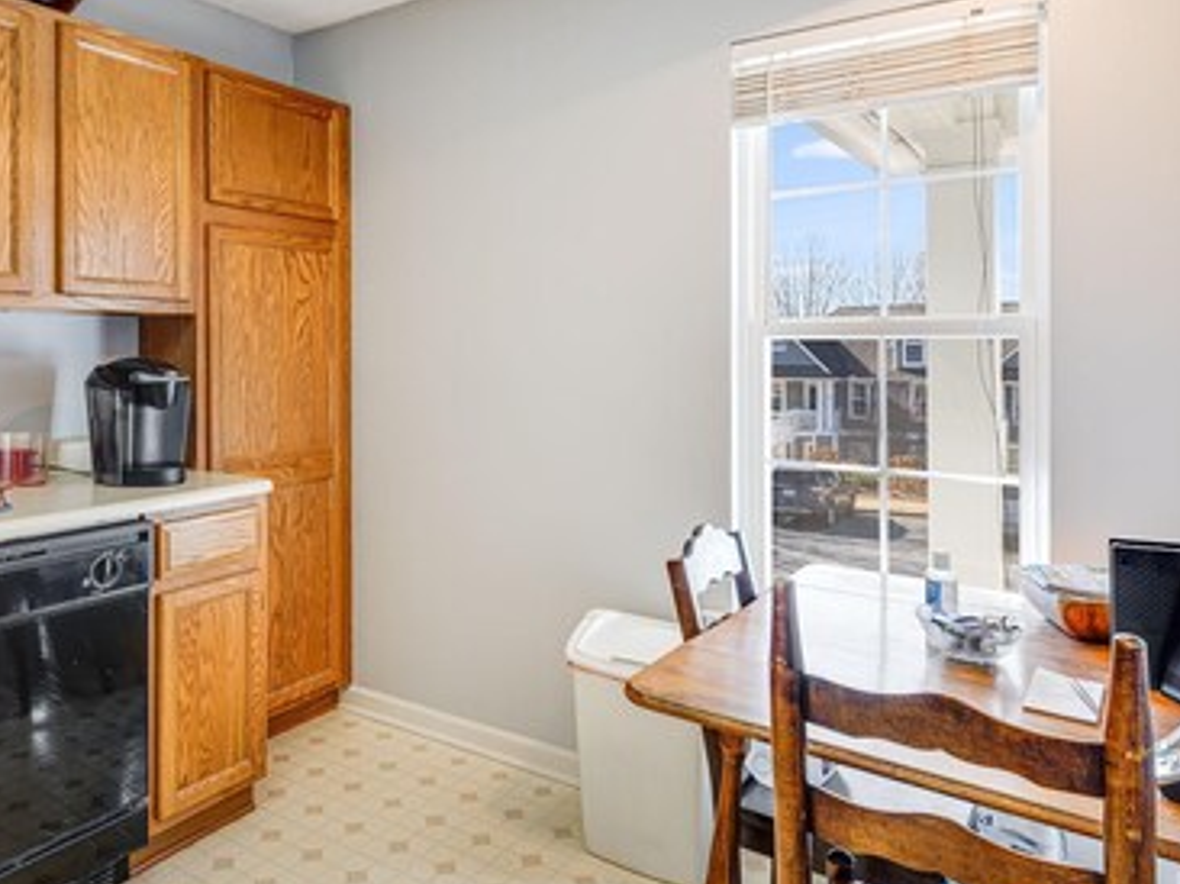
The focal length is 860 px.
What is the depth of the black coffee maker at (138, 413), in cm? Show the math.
Edge pixels: (138, 357), (138, 487)
Actual span ≈ 36.5 cm
Span in pixels = 487 − 357 = 130 px
Depth = focal length × actual span / span in pixels = 860 × 36.5 / 130 = 241.5 cm
